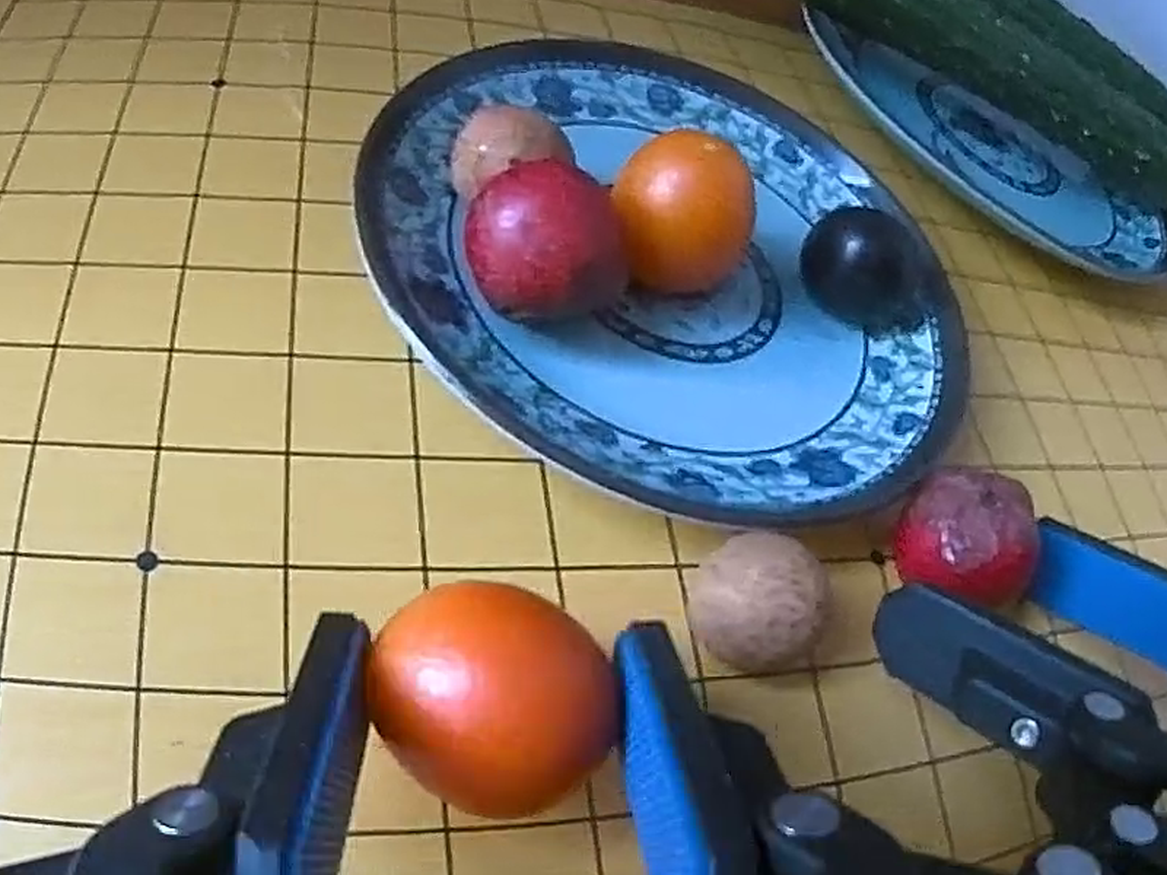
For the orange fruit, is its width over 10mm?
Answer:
yep
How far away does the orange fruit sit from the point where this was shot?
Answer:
104mm
